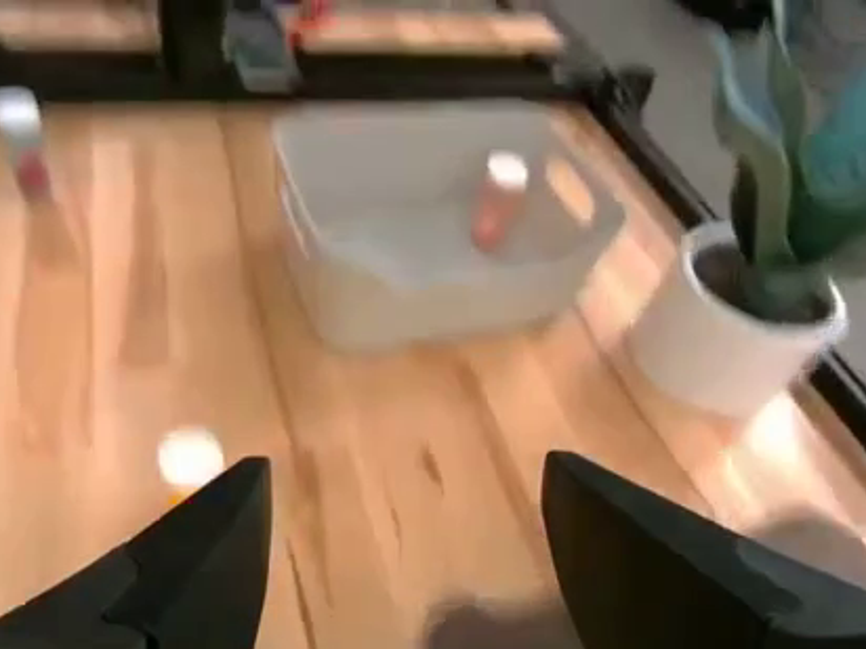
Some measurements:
<question>Seen from the camera, does the small bottle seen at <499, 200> appear closer or farther than the white cap seen at <190, 461>?</question>
<answer>farther</answer>
<question>Horizontal direction for moving the pale translucent plastic tub seen at <400, 284> to the white cap seen at <190, 461>? (left/right)</question>
<answer>left</answer>
<question>To bring the small bottle over to the white cap seen at <190, 461>, does the robot need to move it down or up in the image?</question>
<answer>down</answer>
<question>Which way, up or down in the image, would the pale translucent plastic tub seen at <400, 284> have to slide to end up at the white cap seen at <190, 461>?</question>
<answer>down</answer>
<question>When the white cap seen at <190, 461> is moved to the small bottle, does it go right or left in the photo?</question>
<answer>right</answer>
